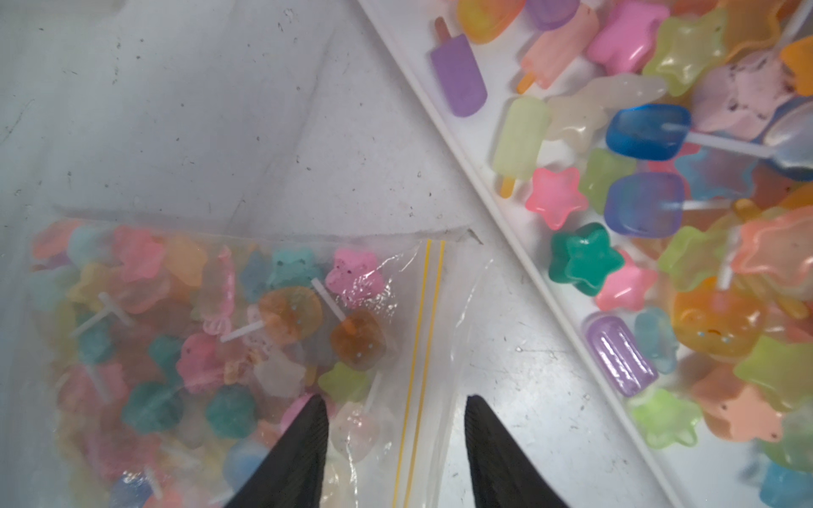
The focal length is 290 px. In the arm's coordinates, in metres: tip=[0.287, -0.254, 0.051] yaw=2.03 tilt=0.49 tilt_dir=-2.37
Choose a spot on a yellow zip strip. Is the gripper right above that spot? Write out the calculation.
Yellow zip strip: at (427, 240)
Going straight down, the gripper lands at: (412, 372)
Gap right in the image ≈ 0.006 m
Gap up in the image ≈ 0.054 m
Image right, in the arm's axes = (cos(yaw), sin(yaw)) = (cos(2.03), sin(2.03)) = (-0.443, 0.896)
Image up, in the arm's axes = (-sin(yaw), cos(yaw)) = (-0.896, -0.443)
Move = gap right · image right + gap up · image up = 0.006 · (-0.443, 0.896) + 0.054 · (-0.896, -0.443) = (-0.051, -0.019) m
Goal = tip + move = (0.287, -0.254) + (-0.051, -0.019) = (0.236, -0.273) m
Length of the move = √((-0.051)² + (-0.019)²) = 0.054 m
Lined up (within 0.02 m)? 0.054 ≥ 0.02, so no
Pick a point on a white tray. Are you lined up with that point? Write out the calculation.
White tray: at (698, 473)
Going straight down, the gripper lands at: (412, 372)
Gap right in the image ≈ 0.110 m
Gap up in the image ≈ -0.031 m
Image right, in the arm's axes = (cos(yaw), sin(yaw)) = (cos(2.03), sin(2.03)) = (-0.443, 0.896)
Image up, in the arm's axes = (-sin(yaw), cos(yaw)) = (-0.896, -0.443)
Move = gap right · image right + gap up · image up = 0.110 · (-0.443, 0.896) + (-0.031) · (-0.896, -0.443) = (-0.021, 0.112) m
Goal = tip + move = (0.287, -0.254) + (-0.021, 0.112) = (0.266, -0.142) m
Length of the move = √((-0.021)² + 0.112²) = 0.114 m
Lined up (within 0.02 m)? 0.114 ≥ 0.02, so no
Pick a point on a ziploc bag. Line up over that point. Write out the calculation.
Ziploc bag: at (193, 332)
Going straight down, the gripper lands at: (412, 372)
Gap right in the image ≈ -0.094 m
Gap up in the image ≈ 0.016 m
Image right, in the arm's axes = (cos(yaw), sin(yaw)) = (cos(2.03), sin(2.03)) = (-0.443, 0.896)
Image up, in the arm's axes = (-sin(yaw), cos(yaw)) = (-0.896, -0.443)
Move = gap right · image right + gap up · image up = -0.094 · (-0.443, 0.896) + 0.016 · (-0.896, -0.443) = (0.027, -0.091) m
Goal = tip + move = (0.287, -0.254) + (0.027, -0.091) = (0.314, -0.345) m
Length of the move = √(0.027² + (-0.091)²) = 0.095 m
Lined up to begin with (within 0.02 m)? 0.095 ≥ 0.02, so no
